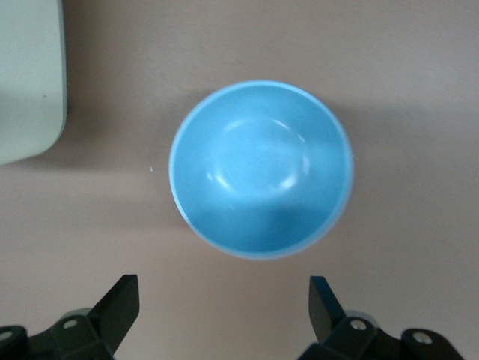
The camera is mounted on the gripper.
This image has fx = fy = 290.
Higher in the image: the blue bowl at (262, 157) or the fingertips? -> The blue bowl at (262, 157).
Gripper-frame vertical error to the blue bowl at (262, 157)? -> Up: 7.7 cm.
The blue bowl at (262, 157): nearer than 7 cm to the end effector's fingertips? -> No.
